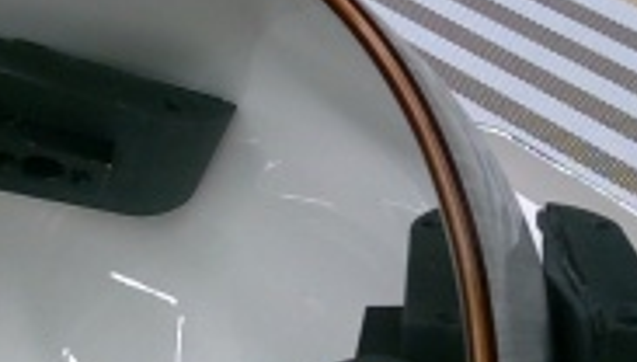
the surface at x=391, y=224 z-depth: 13.2 cm
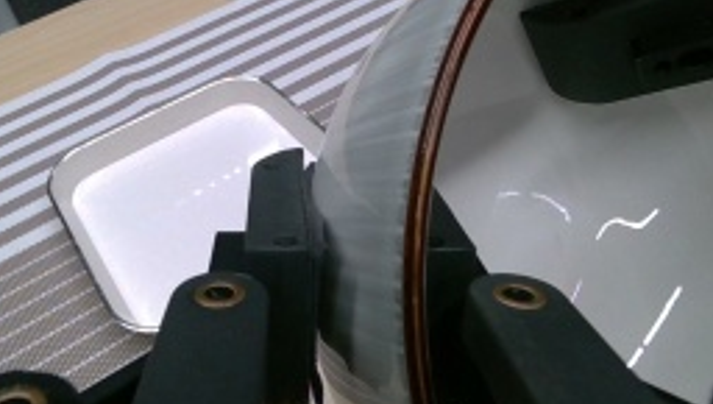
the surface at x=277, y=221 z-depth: 8.5 cm
